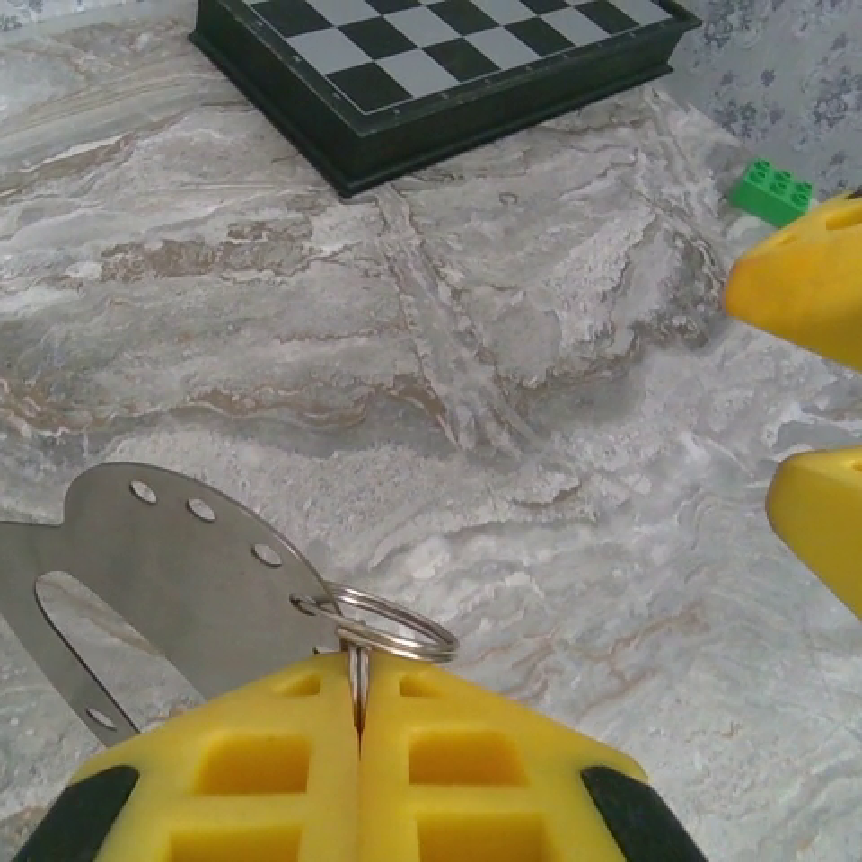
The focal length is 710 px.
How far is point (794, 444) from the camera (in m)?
0.396
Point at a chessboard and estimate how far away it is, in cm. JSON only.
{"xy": [383, 88], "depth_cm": 42.2}
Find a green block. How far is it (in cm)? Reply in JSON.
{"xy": [765, 193], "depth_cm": 48.9}
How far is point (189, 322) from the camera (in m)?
0.359
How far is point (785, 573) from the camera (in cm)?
35.0
